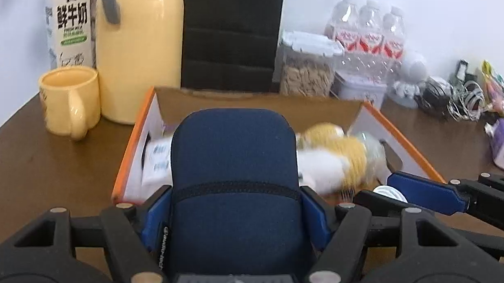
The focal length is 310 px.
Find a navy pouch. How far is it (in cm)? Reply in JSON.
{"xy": [235, 170], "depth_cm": 13.5}
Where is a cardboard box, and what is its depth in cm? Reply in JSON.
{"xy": [355, 105], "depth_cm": 46.2}
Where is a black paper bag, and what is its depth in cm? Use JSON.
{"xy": [231, 3], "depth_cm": 52.6}
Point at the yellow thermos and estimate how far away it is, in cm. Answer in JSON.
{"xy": [139, 20], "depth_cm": 39.3}
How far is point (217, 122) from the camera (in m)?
0.15
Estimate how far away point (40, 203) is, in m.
0.28
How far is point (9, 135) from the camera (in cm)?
38.1
